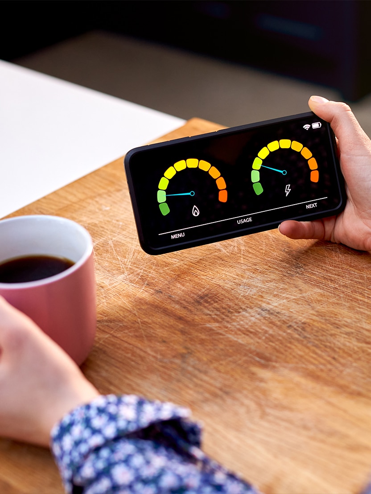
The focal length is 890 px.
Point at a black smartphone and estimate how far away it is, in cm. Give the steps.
Pixel: (233, 182)
Edges: (133, 204), (335, 159)
Span in the image = √((335 − 133)² + (204 − 159)²) = 207 px
Actual span ≈ 15.2 cm
Distance from the camera = focal length × actual span ÷ span in the image = 890 × 15.2 ÷ 207 = 65.4 cm
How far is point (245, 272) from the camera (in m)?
0.655
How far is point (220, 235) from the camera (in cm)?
65.5
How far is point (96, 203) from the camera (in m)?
0.747
